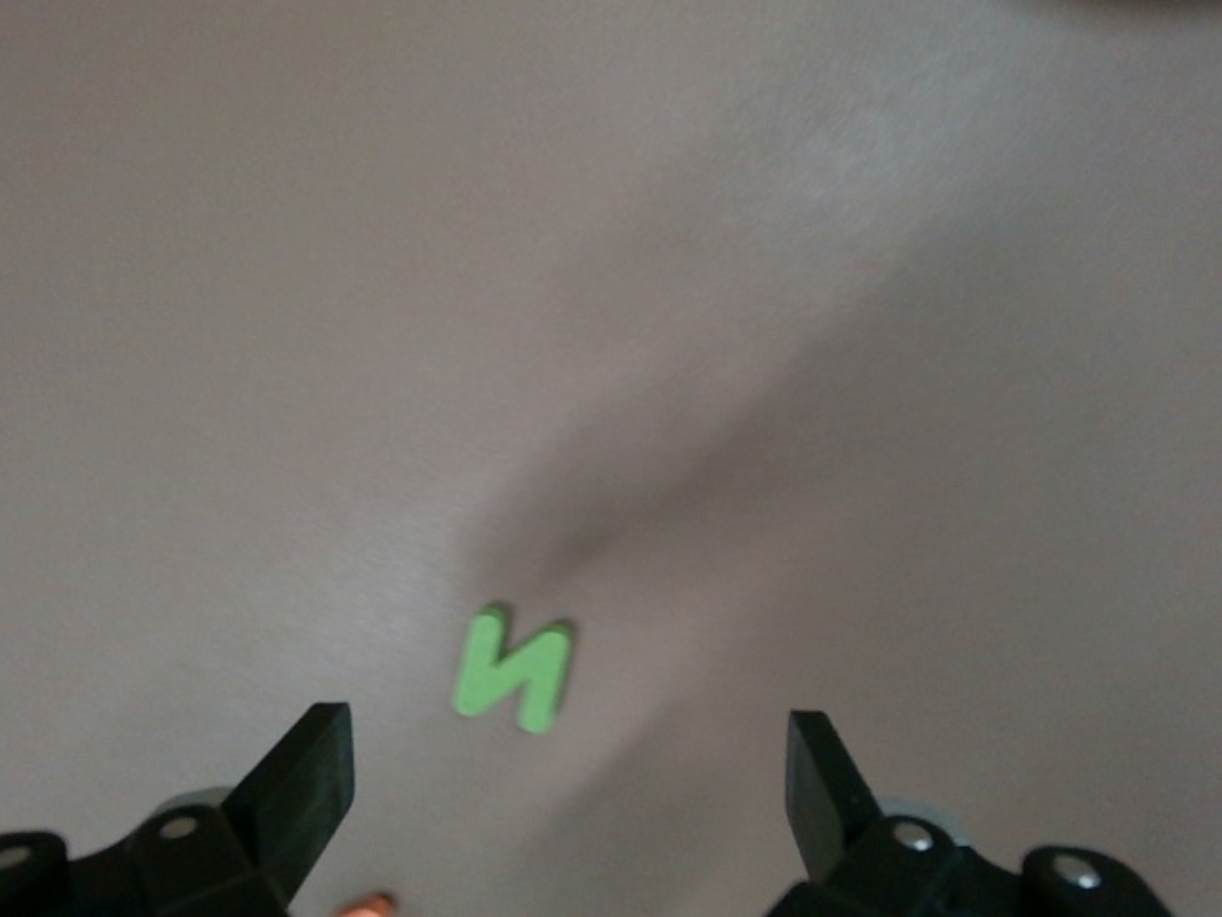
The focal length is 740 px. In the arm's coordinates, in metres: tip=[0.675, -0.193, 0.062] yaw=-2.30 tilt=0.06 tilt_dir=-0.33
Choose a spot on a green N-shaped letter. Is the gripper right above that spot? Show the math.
Green N-shaped letter: pixel (493, 673)
Going straight down, the gripper lands at: (588, 660)
Offset right in the picture ~ -0.028 m
Offset up in the picture ~ -0.001 m
Picture right, in the arm's axes = (cos(yaw), sin(yaw)) = (cos(-2.30), sin(-2.30)) = (-0.666, -0.746)
Picture up, in the arm's axes = (-sin(yaw), cos(yaw)) = (0.746, -0.666)
Move = offset right * picture right + offset up * picture up = -0.028 * (-0.666, -0.746) + (-0.001) * (0.746, -0.666) = (0.018, 0.022) m
New position = tip + move = (0.675, -0.193) + (0.018, 0.022) = (0.693, -0.171) m
Distance to move = sqrt(0.018**2 + 0.022**2) = 0.028 m
Lined up (within 0.02 m)? 0.028 >= 0.02, so no
